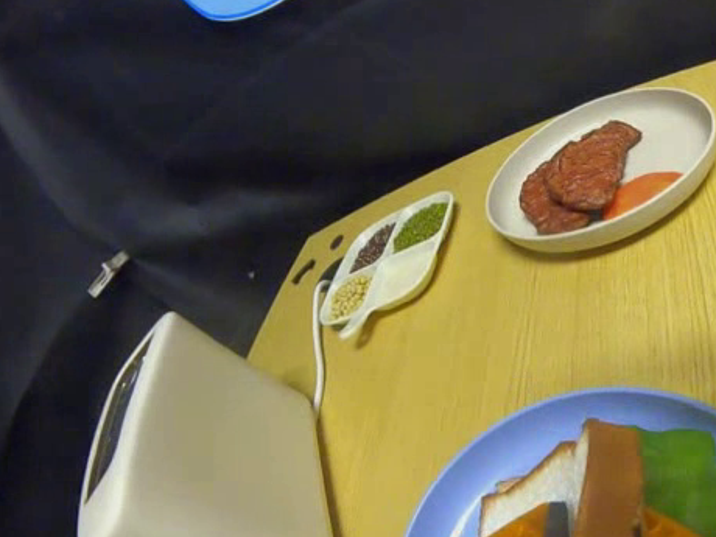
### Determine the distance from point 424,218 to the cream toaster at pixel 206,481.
36.2 cm.

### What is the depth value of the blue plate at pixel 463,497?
22.9 cm.

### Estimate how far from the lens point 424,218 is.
52.7 cm.

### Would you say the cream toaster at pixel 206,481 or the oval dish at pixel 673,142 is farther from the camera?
The oval dish.

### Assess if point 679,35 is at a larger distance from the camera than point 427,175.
No.

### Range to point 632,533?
9.5 cm.

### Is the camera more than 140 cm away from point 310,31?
No.

